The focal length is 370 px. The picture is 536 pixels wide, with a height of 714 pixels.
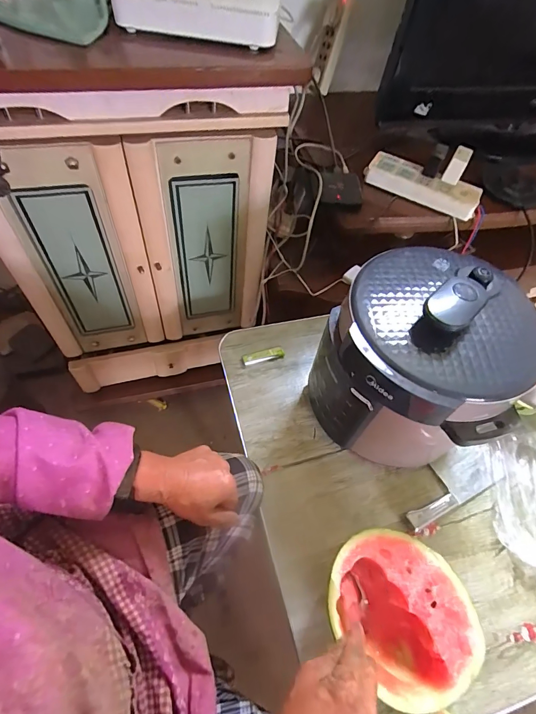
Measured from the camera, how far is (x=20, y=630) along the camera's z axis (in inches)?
9.35

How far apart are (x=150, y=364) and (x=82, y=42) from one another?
25.43 inches

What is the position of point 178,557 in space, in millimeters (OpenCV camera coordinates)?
(-113, 253, 445)

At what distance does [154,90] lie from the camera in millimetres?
488

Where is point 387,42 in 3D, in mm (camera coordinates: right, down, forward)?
(281, -736, 904)

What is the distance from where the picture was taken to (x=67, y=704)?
24.5 cm

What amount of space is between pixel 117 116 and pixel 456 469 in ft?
2.43

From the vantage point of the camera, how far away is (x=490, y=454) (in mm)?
633

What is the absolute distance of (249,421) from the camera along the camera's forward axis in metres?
0.64

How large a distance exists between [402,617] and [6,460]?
0.49 metres

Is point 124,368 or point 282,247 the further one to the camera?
point 124,368

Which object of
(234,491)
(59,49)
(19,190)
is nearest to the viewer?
(234,491)

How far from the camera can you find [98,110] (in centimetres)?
49.2

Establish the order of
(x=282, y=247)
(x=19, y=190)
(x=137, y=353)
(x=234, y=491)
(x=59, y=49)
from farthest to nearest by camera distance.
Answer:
(x=137, y=353), (x=282, y=247), (x=19, y=190), (x=59, y=49), (x=234, y=491)

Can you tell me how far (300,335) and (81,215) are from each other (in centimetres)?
44.6

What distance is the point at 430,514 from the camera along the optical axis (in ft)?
1.83

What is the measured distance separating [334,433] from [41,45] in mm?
663

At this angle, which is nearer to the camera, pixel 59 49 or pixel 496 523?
pixel 59 49

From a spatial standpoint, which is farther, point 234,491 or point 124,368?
point 124,368

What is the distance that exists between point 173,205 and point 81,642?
2.048 feet

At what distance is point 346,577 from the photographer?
443mm

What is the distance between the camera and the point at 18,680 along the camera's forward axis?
0.23 metres

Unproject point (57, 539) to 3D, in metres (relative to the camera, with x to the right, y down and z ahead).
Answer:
(-0.239, 0.208, 0.402)
